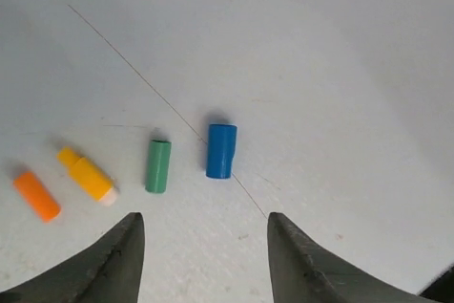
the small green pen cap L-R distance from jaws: Left 3 cm.
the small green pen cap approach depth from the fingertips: 8 cm.
